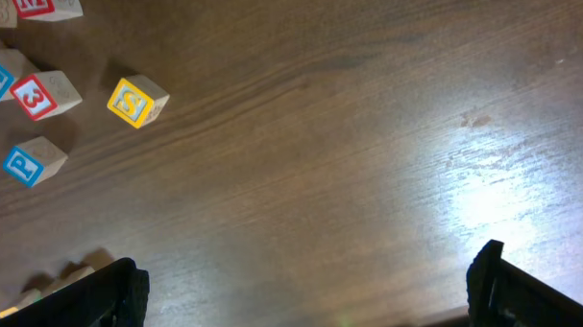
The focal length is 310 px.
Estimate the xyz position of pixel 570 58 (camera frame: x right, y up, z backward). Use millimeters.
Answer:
(225, 84, -249)

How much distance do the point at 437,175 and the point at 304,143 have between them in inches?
5.07

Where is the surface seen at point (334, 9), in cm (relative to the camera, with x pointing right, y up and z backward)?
(3.4, 12.2, -24.6)

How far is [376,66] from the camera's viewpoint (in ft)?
0.853

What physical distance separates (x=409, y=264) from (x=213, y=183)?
223 millimetres

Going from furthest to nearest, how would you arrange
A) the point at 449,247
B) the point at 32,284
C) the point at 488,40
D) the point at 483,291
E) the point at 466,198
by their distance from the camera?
the point at 32,284 → the point at 449,247 → the point at 466,198 → the point at 488,40 → the point at 483,291

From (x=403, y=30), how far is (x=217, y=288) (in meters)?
0.326

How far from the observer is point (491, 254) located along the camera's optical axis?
8.6 centimetres

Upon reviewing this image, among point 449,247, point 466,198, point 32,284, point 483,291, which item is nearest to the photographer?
point 483,291

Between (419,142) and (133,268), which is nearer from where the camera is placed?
(133,268)

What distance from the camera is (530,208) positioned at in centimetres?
29.9

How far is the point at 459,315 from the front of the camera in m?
0.353

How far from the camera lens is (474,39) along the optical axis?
0.812ft

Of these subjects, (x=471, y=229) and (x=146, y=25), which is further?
(x=471, y=229)

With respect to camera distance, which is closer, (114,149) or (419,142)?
(419,142)

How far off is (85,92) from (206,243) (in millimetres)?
188

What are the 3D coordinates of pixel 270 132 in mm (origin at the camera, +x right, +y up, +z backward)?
(-19, 28, -287)

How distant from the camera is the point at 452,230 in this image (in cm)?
31.3

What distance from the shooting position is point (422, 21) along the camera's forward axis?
0.805 feet

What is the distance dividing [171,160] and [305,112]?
0.139 metres

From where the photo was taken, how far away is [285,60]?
262mm

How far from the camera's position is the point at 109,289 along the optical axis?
2.98 inches

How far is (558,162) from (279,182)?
0.844 ft
